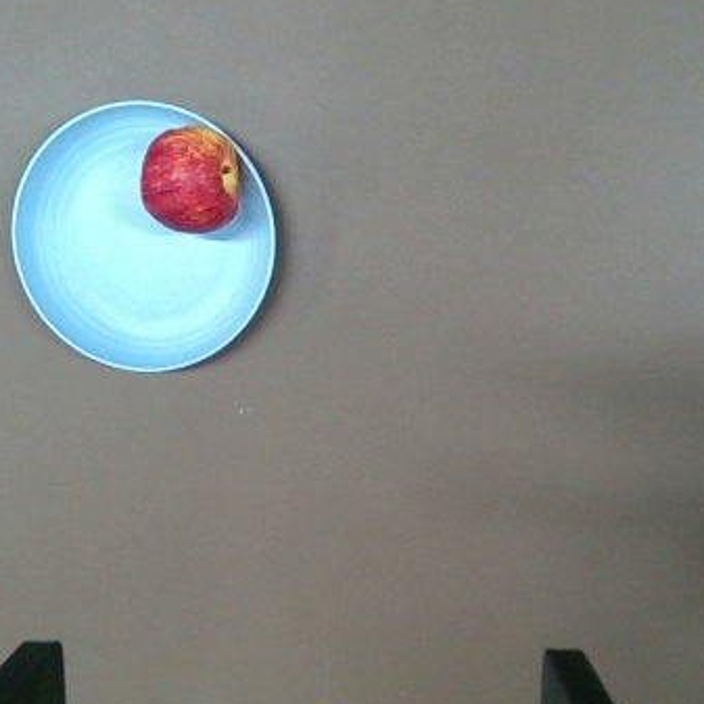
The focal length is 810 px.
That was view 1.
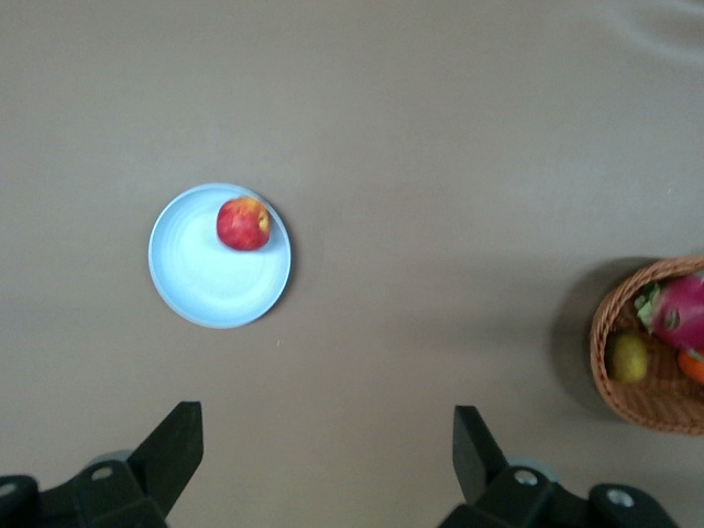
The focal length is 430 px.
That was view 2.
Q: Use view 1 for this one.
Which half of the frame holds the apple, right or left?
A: left
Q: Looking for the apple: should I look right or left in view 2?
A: left
